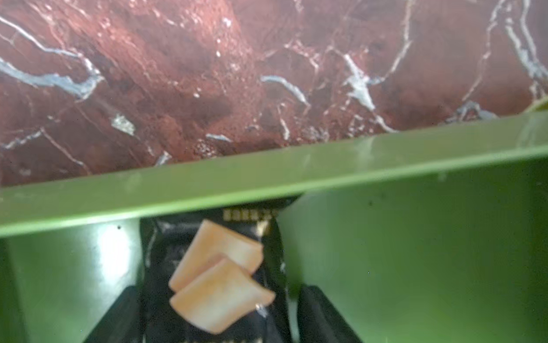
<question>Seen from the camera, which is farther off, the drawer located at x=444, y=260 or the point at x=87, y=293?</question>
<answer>The drawer located at x=444, y=260 is the farther one.</answer>
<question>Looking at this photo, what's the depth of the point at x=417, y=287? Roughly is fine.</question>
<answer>Around 0.12 meters.</answer>
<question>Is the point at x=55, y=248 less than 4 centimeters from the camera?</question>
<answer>no</answer>
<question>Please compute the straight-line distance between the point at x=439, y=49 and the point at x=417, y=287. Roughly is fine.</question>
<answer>~0.08 meters</answer>
